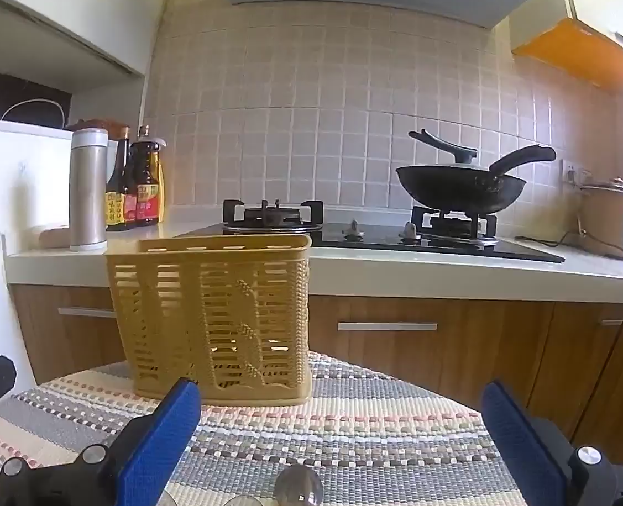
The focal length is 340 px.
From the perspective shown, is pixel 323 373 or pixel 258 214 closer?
pixel 323 373

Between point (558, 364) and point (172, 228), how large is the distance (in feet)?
2.86

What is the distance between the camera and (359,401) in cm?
29.0

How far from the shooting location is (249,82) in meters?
0.95

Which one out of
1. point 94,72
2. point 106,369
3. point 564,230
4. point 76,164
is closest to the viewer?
point 106,369

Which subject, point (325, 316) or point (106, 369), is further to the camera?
point (325, 316)

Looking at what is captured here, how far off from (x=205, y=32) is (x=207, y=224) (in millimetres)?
663

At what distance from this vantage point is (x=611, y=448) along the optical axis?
513 millimetres

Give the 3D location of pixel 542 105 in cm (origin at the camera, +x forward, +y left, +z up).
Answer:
(92.8, -79.6, 55.6)

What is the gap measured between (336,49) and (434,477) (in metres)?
1.09

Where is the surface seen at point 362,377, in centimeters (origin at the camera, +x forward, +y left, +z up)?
(33.0, -5.2, -12.6)

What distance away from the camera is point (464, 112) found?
950 millimetres

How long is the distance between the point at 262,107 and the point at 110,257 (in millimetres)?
832

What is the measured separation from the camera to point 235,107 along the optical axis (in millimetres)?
965

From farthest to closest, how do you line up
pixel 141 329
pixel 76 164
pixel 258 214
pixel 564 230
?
pixel 564 230, pixel 258 214, pixel 76 164, pixel 141 329

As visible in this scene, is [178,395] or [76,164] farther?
[76,164]

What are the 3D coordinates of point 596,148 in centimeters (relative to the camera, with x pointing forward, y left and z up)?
(93.5, -108.2, 45.1)

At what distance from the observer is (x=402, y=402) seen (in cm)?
28.5

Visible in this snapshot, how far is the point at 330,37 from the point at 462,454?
3.621ft

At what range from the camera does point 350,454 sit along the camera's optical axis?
22.2cm

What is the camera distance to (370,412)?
0.895 feet

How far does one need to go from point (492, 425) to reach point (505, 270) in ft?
1.34

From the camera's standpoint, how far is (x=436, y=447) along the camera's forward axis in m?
0.22
